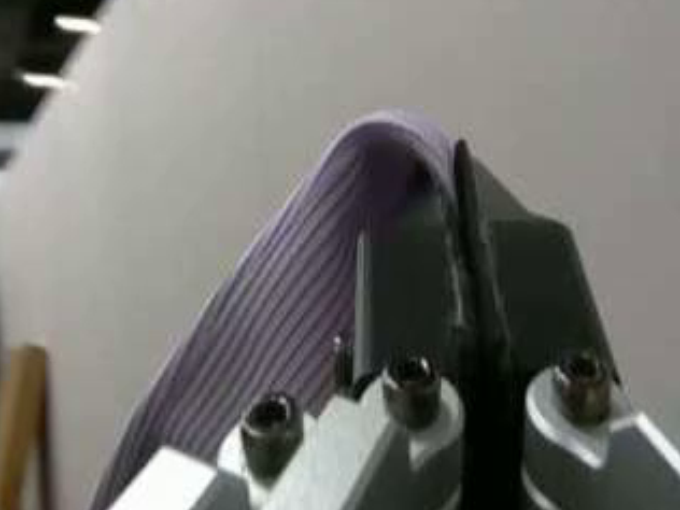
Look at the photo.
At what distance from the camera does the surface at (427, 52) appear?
110.0 centimeters

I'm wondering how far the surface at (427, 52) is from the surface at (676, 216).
46.1 centimeters

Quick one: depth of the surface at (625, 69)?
81.3 centimeters

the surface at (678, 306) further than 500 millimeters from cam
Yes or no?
yes

